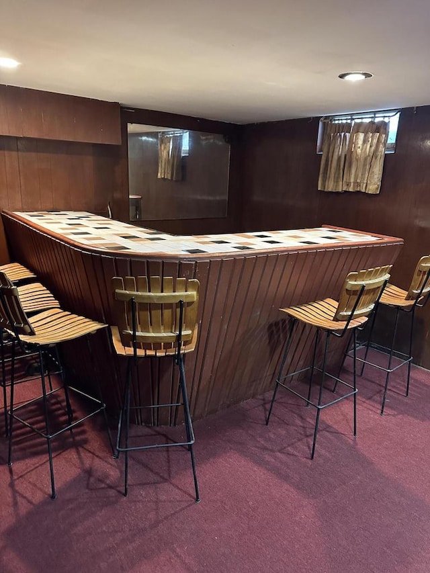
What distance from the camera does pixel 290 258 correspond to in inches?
96.4

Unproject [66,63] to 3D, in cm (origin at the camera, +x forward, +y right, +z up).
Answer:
(241, -86, 130)

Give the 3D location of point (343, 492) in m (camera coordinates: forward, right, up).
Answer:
(2.16, 0.67, -1.07)

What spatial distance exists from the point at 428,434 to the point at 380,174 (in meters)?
2.23

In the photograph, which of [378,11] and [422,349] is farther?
[422,349]

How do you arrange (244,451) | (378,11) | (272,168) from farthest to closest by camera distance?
(272,168)
(244,451)
(378,11)

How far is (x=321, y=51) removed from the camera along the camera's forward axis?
1.98 metres

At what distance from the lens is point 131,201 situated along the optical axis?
4387 mm

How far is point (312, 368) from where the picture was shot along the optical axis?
113 inches

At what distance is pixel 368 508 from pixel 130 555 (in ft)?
3.81

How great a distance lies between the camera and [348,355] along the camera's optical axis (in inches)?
147

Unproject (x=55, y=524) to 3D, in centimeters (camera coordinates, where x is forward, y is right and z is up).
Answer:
(188, -72, -108)

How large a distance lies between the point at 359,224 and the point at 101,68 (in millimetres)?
2683

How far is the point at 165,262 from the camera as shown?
2055 mm

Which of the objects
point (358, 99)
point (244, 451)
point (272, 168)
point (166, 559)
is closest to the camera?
point (166, 559)

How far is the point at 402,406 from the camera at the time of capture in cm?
300

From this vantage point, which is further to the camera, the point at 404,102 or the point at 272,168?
the point at 272,168

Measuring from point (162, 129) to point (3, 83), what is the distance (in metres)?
1.66

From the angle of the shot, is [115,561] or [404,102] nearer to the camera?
[115,561]

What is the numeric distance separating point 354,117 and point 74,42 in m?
2.75

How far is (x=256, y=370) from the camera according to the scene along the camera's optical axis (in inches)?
113

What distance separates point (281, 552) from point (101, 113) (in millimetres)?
3600

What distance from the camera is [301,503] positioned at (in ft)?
6.80
